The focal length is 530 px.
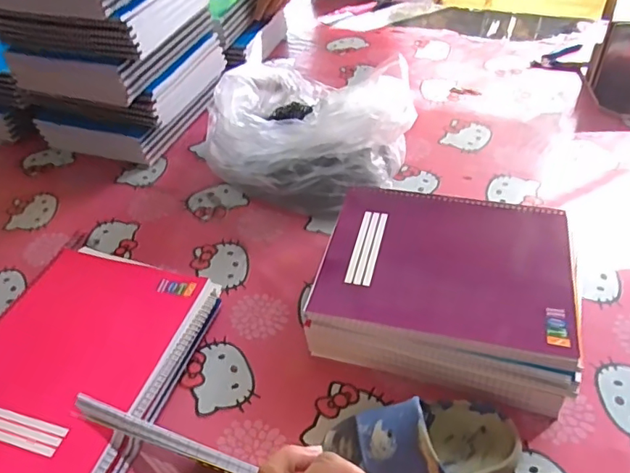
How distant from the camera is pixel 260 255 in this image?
68.3 centimetres

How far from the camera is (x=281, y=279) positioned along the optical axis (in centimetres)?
65.0

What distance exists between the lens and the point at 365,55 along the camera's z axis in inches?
42.48

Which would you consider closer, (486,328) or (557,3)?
(486,328)

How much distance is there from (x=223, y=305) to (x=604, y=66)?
2.414ft

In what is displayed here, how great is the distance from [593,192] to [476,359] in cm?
37.1

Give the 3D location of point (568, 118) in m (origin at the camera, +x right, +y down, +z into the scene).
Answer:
(0.411, -0.191, 0.861)

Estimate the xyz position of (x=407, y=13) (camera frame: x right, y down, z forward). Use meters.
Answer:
(0.208, -0.503, 1.200)

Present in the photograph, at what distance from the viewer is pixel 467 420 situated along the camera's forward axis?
0.489 m

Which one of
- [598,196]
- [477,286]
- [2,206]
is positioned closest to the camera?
[477,286]

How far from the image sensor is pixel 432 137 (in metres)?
0.844

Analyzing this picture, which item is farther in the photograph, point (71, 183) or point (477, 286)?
point (71, 183)

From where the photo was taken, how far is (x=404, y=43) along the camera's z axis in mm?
1092

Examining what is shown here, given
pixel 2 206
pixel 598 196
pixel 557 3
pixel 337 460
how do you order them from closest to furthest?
pixel 337 460 < pixel 598 196 < pixel 2 206 < pixel 557 3

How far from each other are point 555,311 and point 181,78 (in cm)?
64.3

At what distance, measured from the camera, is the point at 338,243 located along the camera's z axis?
0.589 m

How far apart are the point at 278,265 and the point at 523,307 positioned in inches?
11.57

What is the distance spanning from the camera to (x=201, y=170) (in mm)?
845

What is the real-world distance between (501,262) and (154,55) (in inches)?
21.80

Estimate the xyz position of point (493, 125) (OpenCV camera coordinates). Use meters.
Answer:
(0.290, -0.181, 0.865)

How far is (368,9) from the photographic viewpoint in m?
1.236

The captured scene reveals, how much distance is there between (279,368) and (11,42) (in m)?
0.631

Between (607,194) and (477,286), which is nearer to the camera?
(477,286)
